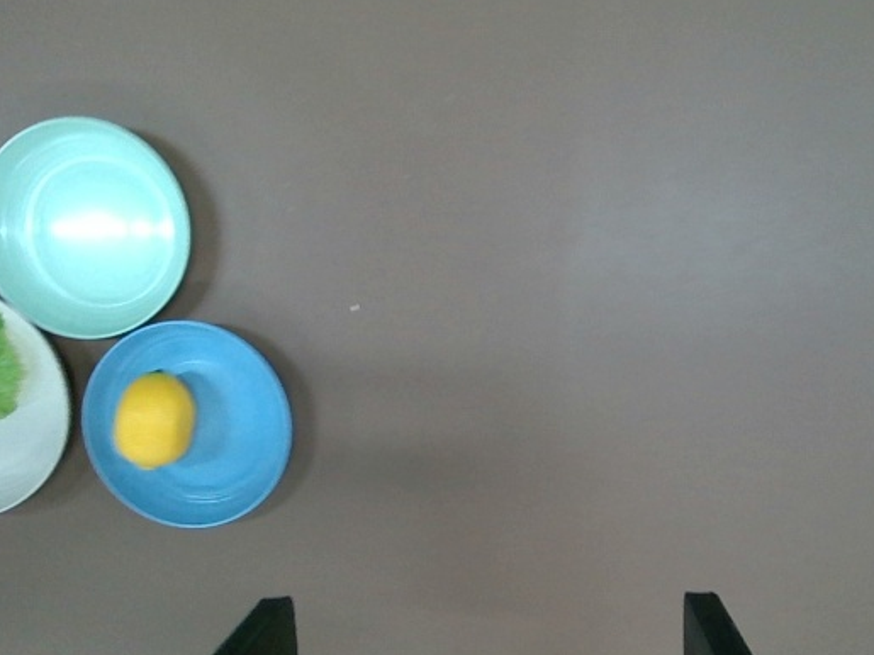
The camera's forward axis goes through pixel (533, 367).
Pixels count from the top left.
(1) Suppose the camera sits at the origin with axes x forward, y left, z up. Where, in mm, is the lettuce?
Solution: (614, 500, 2)
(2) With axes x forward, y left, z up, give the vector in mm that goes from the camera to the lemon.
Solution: (573, 334, -43)
